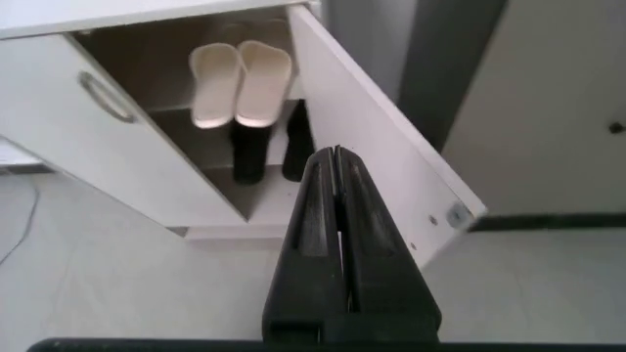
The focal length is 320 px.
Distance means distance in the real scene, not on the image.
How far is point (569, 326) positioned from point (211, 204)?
1039 mm

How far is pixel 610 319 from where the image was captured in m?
0.89

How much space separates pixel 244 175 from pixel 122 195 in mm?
283

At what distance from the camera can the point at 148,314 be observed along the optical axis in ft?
3.40

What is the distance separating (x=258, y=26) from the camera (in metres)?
0.63

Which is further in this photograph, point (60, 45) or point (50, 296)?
point (50, 296)

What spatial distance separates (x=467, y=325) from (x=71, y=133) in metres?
1.06

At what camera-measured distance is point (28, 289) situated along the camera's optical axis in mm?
1124

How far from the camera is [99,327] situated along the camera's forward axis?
1.04 metres

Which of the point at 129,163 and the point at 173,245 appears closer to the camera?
the point at 129,163

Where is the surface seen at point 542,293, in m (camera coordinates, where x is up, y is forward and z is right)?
(-0.347, 0.926, 0.671)

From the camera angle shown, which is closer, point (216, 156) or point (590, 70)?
point (590, 70)

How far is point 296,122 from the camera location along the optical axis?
2.566 ft

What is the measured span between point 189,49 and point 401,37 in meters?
0.48

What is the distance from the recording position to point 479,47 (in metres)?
0.39

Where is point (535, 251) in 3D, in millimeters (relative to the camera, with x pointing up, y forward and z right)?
(-234, 968, 680)

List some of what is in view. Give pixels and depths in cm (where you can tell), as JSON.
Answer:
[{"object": "cream slippers", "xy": [240, 83], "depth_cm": 56.2}, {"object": "door", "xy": [380, 137]}]

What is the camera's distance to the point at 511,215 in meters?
0.96
